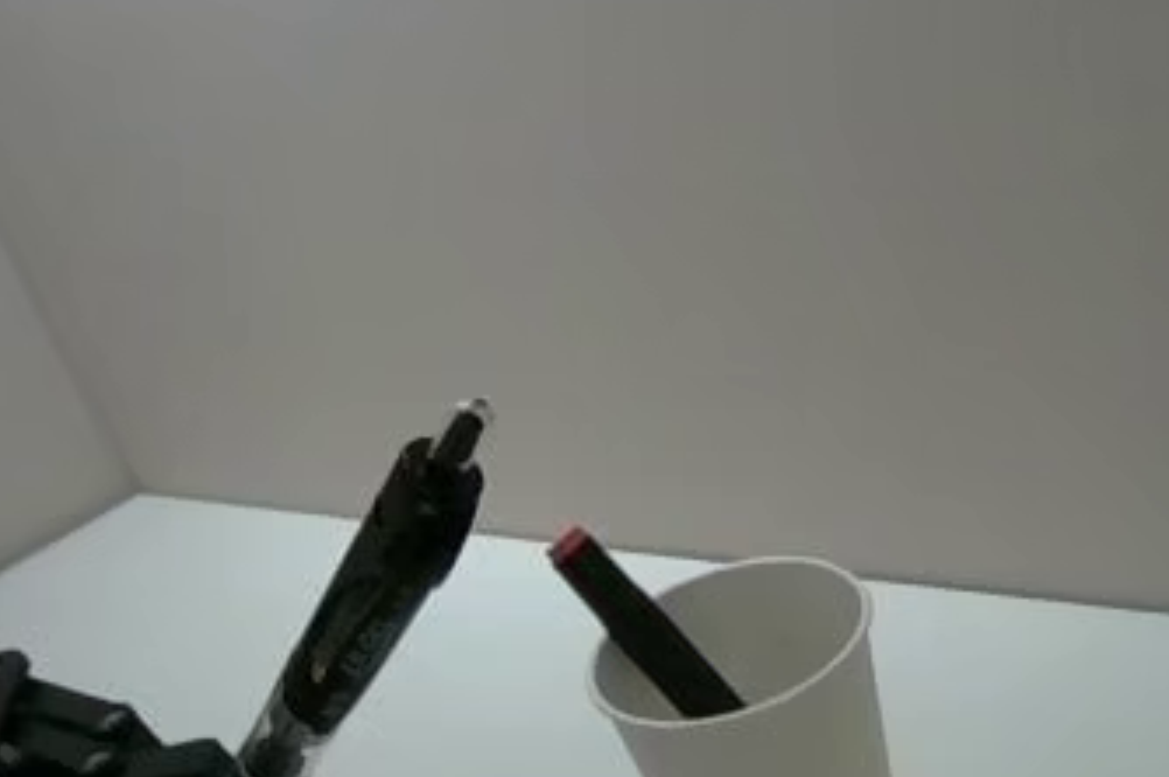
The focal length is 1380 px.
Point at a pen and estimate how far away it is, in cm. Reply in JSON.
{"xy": [414, 530], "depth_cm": 17.9}
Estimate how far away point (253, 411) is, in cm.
88.2
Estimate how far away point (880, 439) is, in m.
0.606
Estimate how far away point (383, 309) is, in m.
0.749
